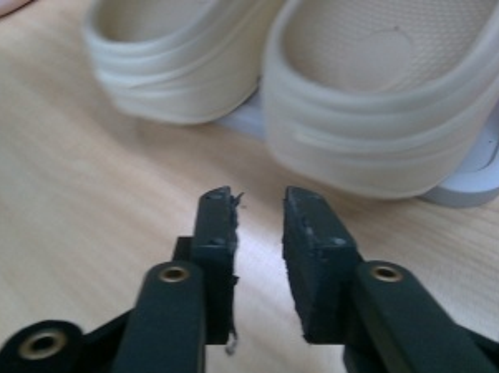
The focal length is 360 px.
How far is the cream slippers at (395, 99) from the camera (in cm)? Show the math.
True size ≈ 7.9 cm
Endpoints: (262, 99), (496, 99)
Size in pixels = 496 - 262 = 234 px
Distance from the camera = focal length × true size / size in pixels = 360 × 7.9 / 234 = 12.2 cm
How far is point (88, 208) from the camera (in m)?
0.198
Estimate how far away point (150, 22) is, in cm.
18.3
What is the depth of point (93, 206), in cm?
19.7
